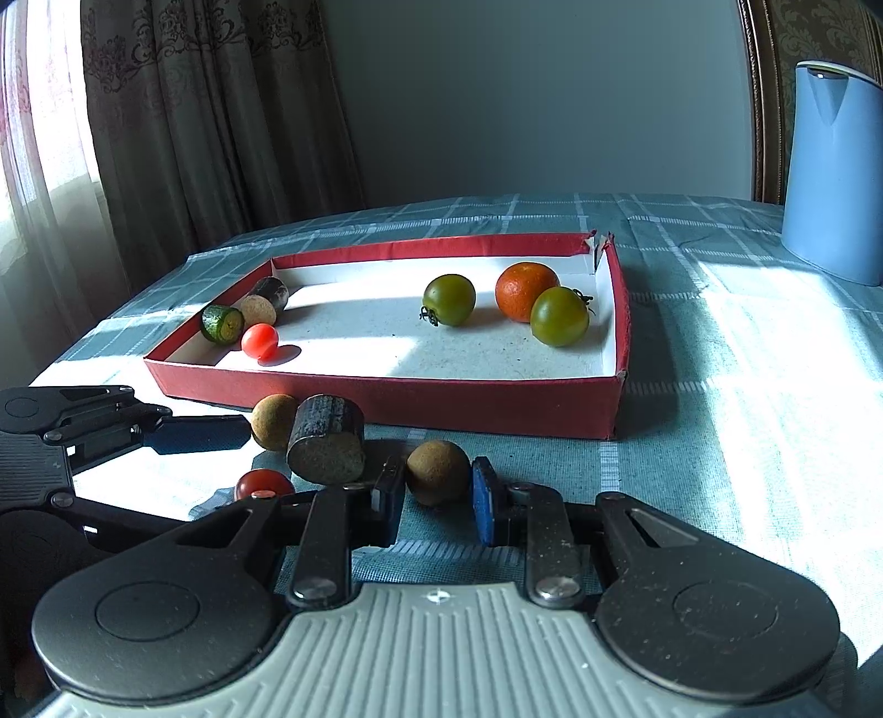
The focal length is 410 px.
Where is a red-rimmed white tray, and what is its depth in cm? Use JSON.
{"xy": [354, 337], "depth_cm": 29.3}
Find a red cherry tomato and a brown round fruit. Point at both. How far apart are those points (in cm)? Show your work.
Red cherry tomato: at (259, 340), depth ≈ 27.7 cm
Brown round fruit: at (440, 472), depth ≈ 13.7 cm
Offset across the image ≈ 14.0 cm
Depth offset = 27.7 − 13.7 = 14.0 cm
Straight-line distance = √(offset across the image² + depth offset²) = √(14.0² + 14.0²) = 19.8 cm
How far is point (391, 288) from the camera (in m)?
0.349
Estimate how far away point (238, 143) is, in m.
0.928
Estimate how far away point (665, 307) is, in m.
0.259
